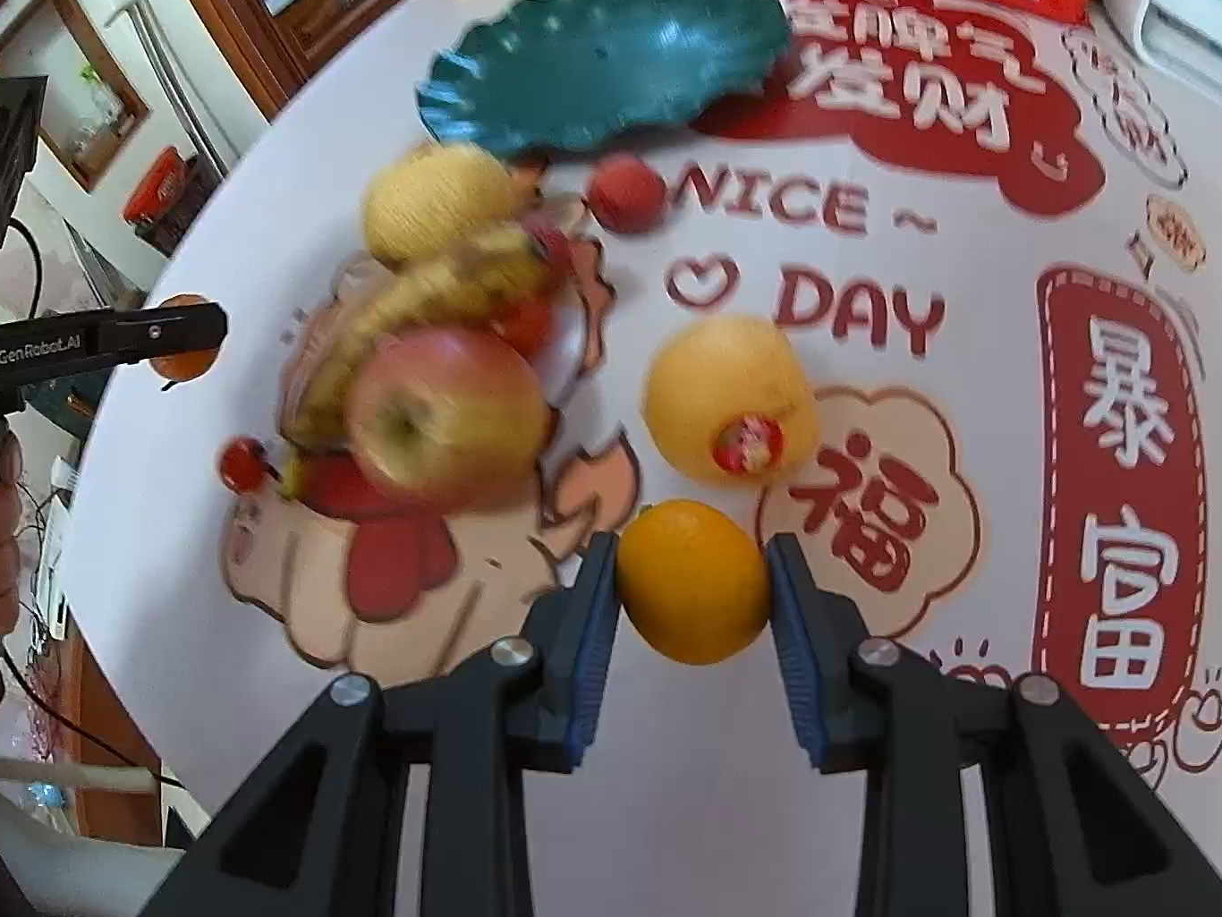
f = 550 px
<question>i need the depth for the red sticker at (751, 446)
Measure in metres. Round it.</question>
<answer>That's 0.15 metres.</answer>
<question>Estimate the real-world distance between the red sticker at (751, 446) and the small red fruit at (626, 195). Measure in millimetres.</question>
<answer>That's roughly 127 millimetres.</answer>
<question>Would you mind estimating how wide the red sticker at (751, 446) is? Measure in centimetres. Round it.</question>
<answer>I'd estimate 2 centimetres.</answer>
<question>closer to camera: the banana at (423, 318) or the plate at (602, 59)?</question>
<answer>The banana, by the look of it.</answer>
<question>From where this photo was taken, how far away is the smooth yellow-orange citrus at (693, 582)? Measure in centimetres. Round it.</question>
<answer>10 centimetres from the camera.</answer>
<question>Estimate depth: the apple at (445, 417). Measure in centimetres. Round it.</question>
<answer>Its depth is about 15 centimetres.</answer>
